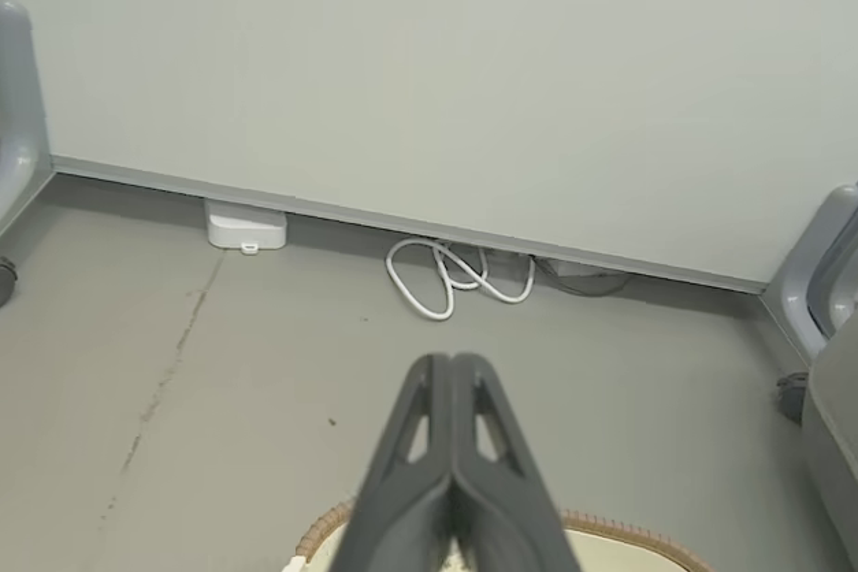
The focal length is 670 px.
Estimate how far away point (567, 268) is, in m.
0.927
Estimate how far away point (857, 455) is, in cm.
60.5
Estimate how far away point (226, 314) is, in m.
0.724
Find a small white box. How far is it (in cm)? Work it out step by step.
Position in the image: (248, 229)
Edge pixels: (208, 223), (285, 235)
Apparent size = sqrt((285 - 208)^2 + (235 - 223)^2) = 78 px
Real size ≈ 9.1 cm
Distance from the camera = focal length * real size / apparent size = 670 * 9.1 / 78 = 78.2 cm
